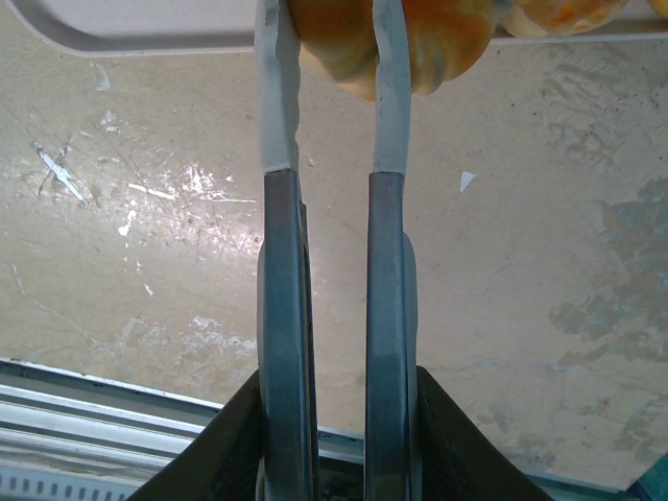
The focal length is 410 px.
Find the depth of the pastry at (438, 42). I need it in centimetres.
13.4 centimeters
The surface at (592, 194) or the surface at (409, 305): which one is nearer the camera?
the surface at (409, 305)
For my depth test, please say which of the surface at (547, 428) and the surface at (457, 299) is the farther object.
the surface at (547, 428)
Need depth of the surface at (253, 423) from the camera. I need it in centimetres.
7.3 centimeters
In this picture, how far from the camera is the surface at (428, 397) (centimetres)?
7.6 centimeters
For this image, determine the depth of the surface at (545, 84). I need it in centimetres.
23.5 centimeters
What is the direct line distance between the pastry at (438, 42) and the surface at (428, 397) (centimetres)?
11.3 centimeters
